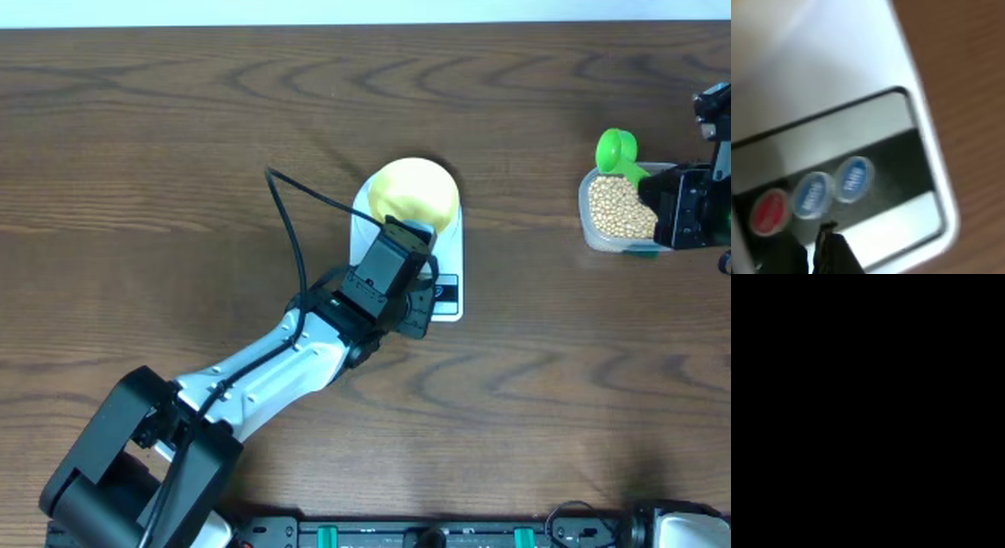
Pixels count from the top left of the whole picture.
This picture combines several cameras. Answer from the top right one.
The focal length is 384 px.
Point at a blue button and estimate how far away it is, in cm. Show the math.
Location: (811, 194)
Endpoints: (812, 172), (812, 219)
Span in the image = 219 - 172 = 47 px
True span ~ 1.5 cm
Depth = focal length * true span / span in the image = 384 * 1.5 / 47 = 12.3 cm
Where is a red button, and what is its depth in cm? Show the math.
Location: (770, 213)
Endpoints: (766, 190), (772, 235)
Span in the image = sqrt((772 - 766)**2 + (235 - 190)**2) = 45 px
True span ~ 1.4 cm
Depth = focal length * true span / span in the image = 384 * 1.4 / 45 = 11.9 cm
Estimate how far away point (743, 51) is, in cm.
11.5
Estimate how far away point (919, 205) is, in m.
0.13
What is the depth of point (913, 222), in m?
0.13
